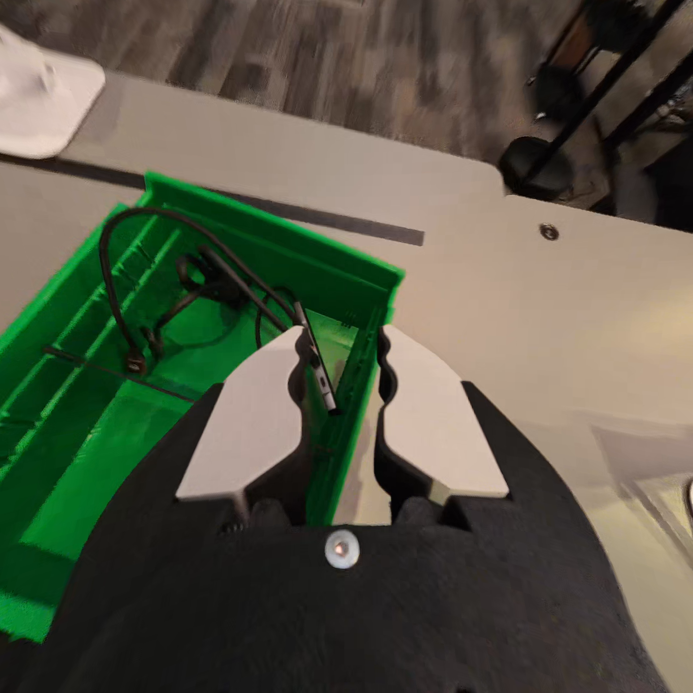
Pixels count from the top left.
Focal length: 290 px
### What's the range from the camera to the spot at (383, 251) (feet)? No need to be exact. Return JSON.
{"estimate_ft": 1}

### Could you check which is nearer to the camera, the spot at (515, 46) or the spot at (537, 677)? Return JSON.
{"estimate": "spot at (537, 677)"}

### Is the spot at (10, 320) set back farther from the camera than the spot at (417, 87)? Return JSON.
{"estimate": false}

